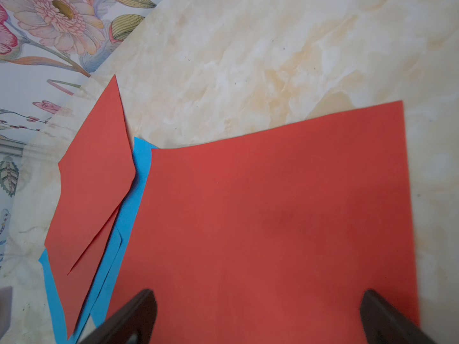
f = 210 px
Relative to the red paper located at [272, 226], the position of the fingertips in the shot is lower.
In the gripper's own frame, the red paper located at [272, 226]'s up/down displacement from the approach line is 13 millimetres up.
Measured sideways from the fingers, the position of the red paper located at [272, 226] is 7 millimetres to the right.
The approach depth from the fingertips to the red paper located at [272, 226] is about 39 millimetres.
